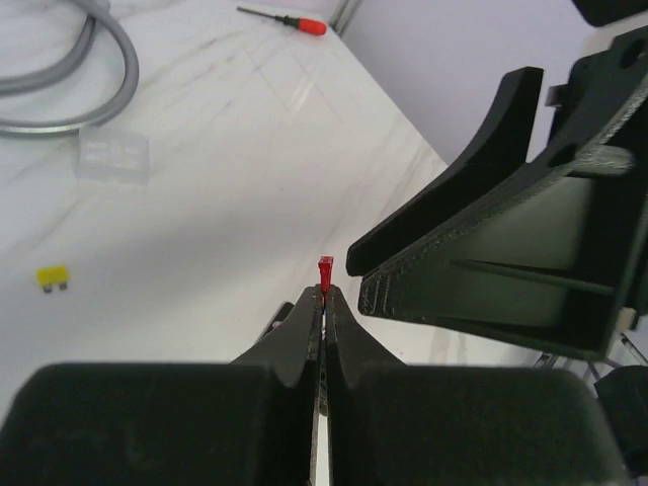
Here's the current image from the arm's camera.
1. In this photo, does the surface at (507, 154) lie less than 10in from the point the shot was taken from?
Yes
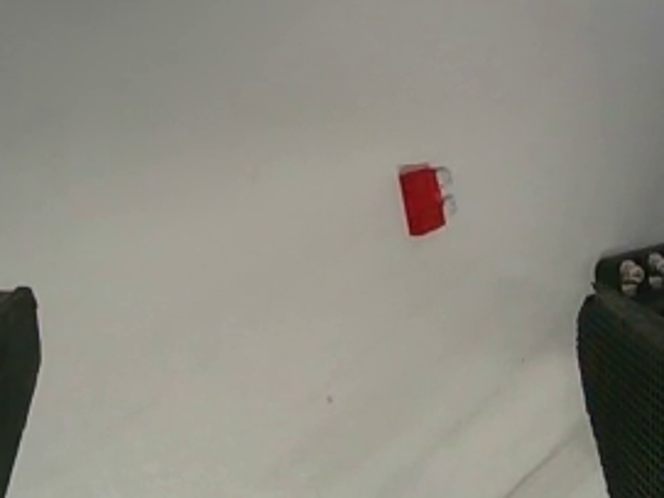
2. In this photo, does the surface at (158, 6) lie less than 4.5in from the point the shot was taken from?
No
